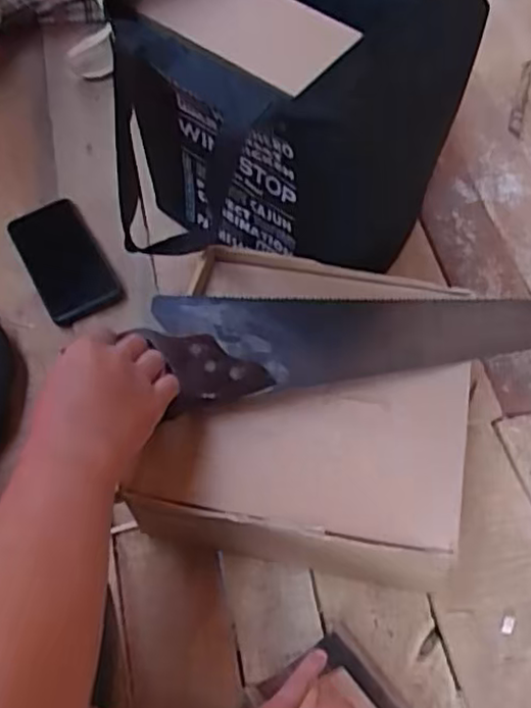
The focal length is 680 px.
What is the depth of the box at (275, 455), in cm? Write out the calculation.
Edge pixels: (122, 487), (457, 554)
Physical size ≈ 30.8 cm
Size in pixels = sqrt((457 - 122)^2 + (554 - 487)^2) = 342 px
Distance = focal length * physical size / size in pixels = 680 * 30.8 / 342 = 61.2 cm
